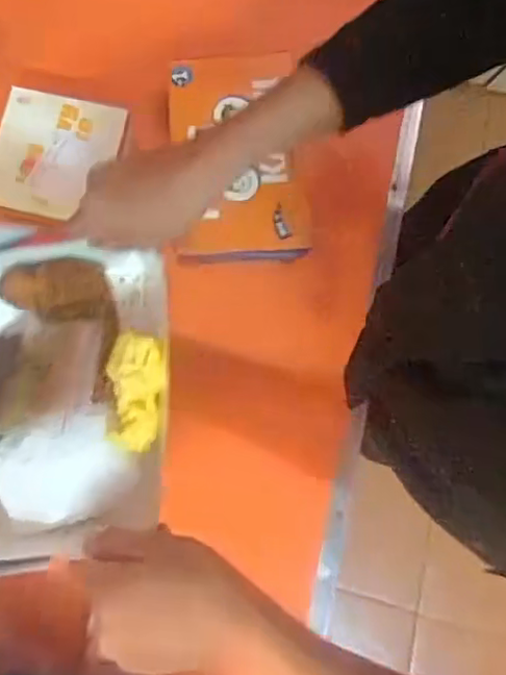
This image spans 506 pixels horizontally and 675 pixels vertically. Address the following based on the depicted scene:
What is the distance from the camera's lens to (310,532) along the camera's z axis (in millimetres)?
581

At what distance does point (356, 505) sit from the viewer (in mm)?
549

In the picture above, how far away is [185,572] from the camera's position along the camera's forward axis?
1.267ft

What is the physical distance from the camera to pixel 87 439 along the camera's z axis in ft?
1.386

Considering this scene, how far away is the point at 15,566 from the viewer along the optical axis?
0.409m

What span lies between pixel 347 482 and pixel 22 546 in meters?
0.258

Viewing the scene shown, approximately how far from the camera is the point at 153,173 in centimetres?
36.3

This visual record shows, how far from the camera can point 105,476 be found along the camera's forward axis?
425 mm

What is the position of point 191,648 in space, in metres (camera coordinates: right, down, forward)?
(-0.037, 0.155, 0.381)

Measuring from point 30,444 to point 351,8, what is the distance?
51.3 cm

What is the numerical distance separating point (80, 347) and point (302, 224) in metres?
0.203

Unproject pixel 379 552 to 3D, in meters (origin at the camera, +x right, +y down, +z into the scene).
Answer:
(0.090, 0.149, 0.537)

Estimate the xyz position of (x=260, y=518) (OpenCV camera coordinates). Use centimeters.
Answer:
(0.1, 13.8, 57.4)

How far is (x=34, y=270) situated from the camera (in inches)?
16.41

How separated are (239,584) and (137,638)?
6.0 centimetres

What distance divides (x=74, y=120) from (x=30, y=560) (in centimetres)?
33.0

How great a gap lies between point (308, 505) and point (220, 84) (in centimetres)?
36.6

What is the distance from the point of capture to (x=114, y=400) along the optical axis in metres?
0.428
